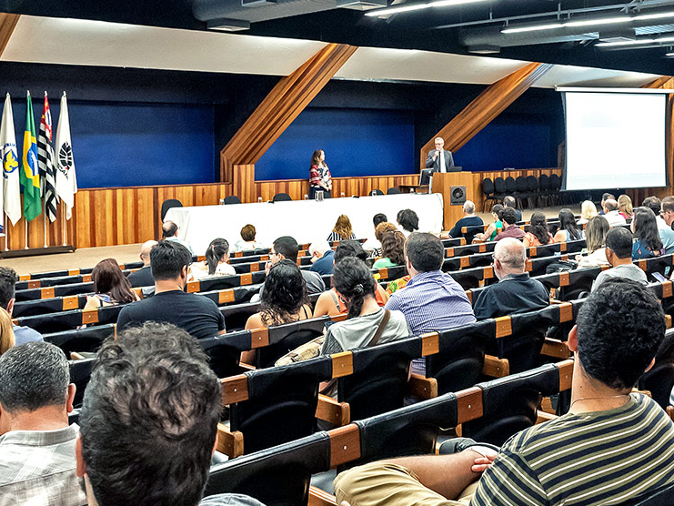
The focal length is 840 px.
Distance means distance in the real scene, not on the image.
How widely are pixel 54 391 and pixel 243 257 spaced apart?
691 centimetres

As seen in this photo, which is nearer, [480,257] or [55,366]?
[55,366]

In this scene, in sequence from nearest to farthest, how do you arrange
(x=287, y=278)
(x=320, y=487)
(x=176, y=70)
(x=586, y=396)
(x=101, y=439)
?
(x=101, y=439)
(x=586, y=396)
(x=320, y=487)
(x=287, y=278)
(x=176, y=70)

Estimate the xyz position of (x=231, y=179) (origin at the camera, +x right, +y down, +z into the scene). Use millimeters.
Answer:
(-1868, -1298, 14935)

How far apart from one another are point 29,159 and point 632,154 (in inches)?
511

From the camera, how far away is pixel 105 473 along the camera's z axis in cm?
114

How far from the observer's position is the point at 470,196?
1712cm

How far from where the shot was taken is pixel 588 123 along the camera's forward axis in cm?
1769

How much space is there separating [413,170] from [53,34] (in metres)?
9.58

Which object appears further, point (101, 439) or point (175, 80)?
point (175, 80)

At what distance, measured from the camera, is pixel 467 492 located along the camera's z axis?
2080 mm

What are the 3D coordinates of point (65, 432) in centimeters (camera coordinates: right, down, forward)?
(-66, 44, 205)

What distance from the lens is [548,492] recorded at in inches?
66.9

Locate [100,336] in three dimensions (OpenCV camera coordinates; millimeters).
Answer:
(-1225, 431, 4380)

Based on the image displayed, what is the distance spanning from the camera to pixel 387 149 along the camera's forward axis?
18.5 meters

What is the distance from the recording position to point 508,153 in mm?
20700

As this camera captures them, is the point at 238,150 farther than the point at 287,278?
Yes

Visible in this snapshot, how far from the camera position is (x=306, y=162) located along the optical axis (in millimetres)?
17186

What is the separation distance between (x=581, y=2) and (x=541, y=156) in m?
8.83

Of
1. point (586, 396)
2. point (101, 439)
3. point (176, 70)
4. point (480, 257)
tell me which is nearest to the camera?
point (101, 439)

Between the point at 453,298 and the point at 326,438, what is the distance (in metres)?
2.19

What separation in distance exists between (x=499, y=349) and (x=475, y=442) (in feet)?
5.49

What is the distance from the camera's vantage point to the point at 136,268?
26.5 ft
